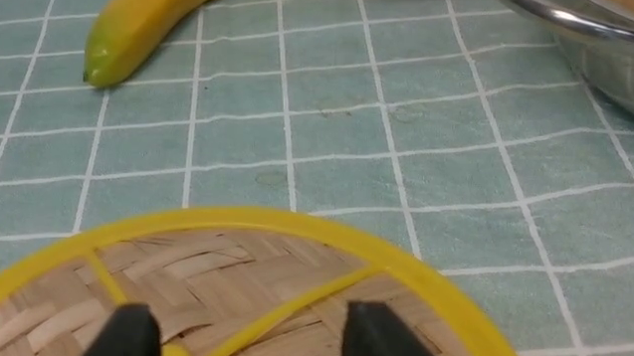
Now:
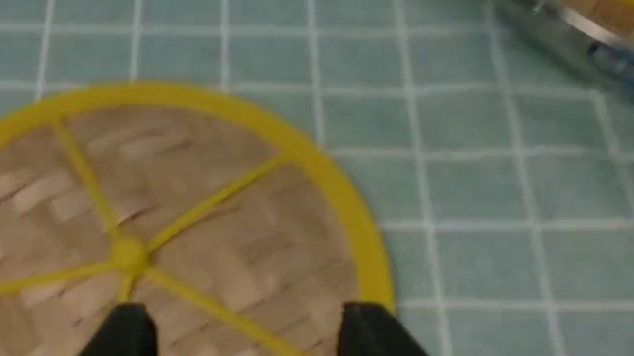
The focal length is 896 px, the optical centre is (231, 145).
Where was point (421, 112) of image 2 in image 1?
[541, 223]
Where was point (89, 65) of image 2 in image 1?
[132, 207]
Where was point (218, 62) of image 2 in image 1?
[284, 190]
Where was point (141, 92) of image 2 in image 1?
[191, 218]
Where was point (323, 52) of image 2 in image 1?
[409, 171]
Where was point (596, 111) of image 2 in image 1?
out of view
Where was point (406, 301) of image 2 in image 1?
out of view
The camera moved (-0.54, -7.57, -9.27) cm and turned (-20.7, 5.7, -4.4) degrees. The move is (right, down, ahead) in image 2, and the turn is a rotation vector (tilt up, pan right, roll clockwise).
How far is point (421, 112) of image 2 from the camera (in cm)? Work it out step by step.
Match in image 1: (541, 223)
Lens distortion: small
Without the rotation = (541, 223) rotated by (20.7, -5.7, 4.4) degrees = (457, -84)
Shift in y = -84 - 112 = -196 px
Pixels from centre = -84 - 145 = -229 px
Depth = (focal length * move down - pixels from centre * move ahead) / shift = (896 * (-7.57) - (-229) * (-9.27)) / (-196) = (-6782.72 - 2122.83) / (-196) = -8905.55 / (-196) = 45.4 cm
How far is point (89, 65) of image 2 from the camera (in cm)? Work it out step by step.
Match in image 1: (132, 207)
Lens distortion: small
Without the rotation = (132, 207) rotated by (20.7, -5.7, 4.4) degrees = (41, -138)
Shift in y = -138 - 65 = -203 px
Pixels from centre = -138 - 145 = -283 px
Depth = (focal length * move down - pixels from centre * move ahead) / shift = (896 * (-7.57) - (-283) * (-9.27)) / (-203) = (-6782.72 - 2623.41) / (-203) = -9406.13 / (-203) = 46.3 cm
